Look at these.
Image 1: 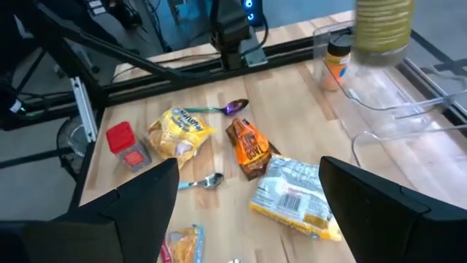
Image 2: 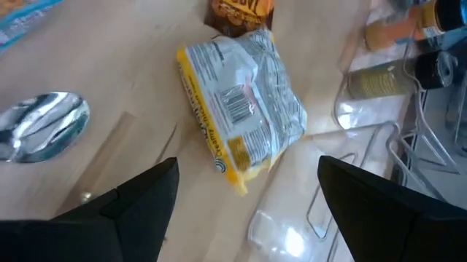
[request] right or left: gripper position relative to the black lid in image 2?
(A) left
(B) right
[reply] (A)
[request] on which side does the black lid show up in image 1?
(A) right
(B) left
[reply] (A)
